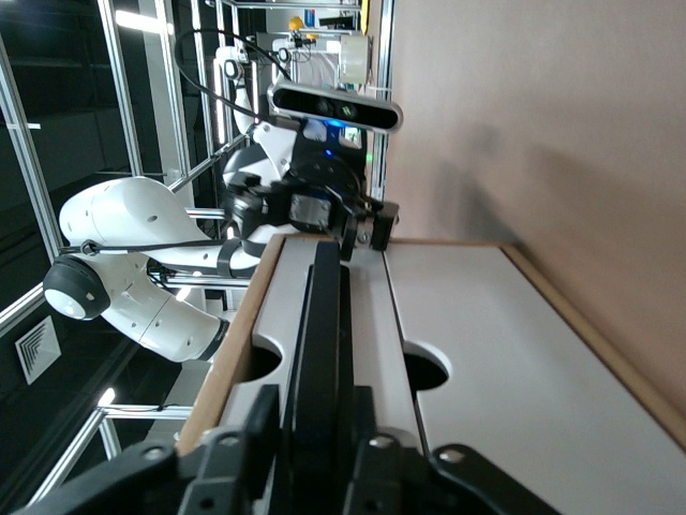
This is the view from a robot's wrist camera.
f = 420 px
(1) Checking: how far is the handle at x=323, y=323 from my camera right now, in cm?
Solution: The camera is separated from the handle at x=323, y=323 by 18.7 cm.
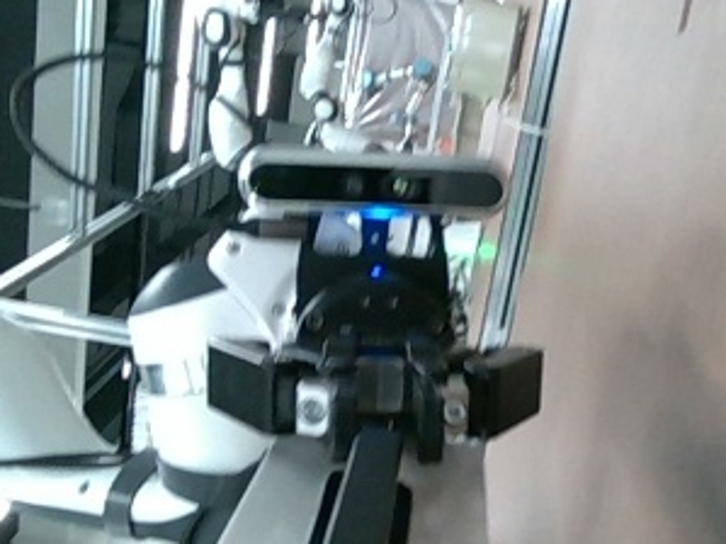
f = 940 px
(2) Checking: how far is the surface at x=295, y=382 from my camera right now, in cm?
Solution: The camera is separated from the surface at x=295, y=382 by 32.6 cm.
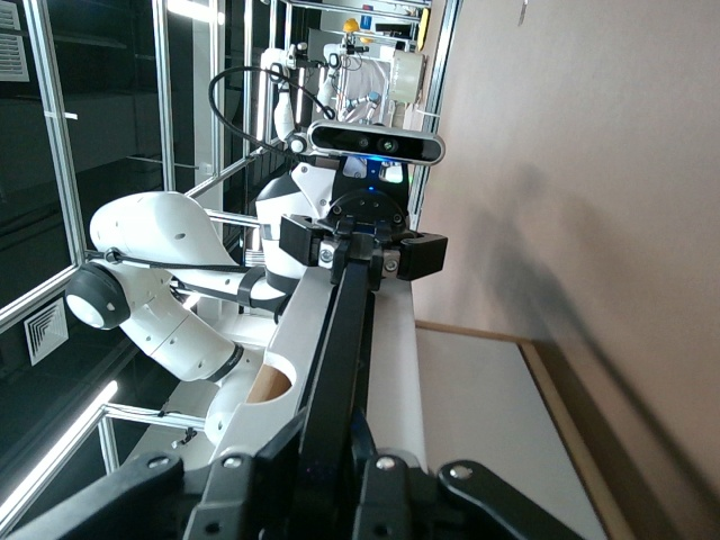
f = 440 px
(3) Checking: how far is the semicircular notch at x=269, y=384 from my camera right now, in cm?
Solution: The camera is separated from the semicircular notch at x=269, y=384 by 21.4 cm.
